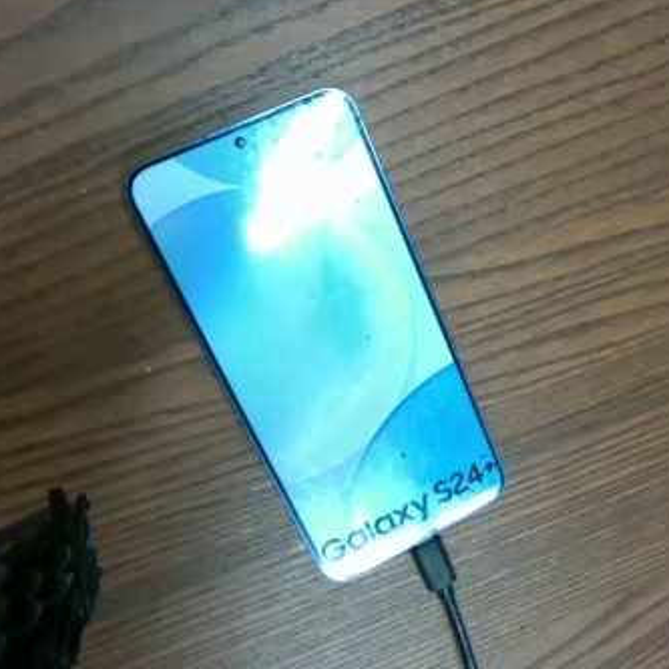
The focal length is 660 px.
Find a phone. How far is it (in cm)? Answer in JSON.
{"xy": [268, 213], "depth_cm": 20.3}
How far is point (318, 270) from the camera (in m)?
0.21
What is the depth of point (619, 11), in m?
0.23
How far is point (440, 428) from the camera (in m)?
0.23
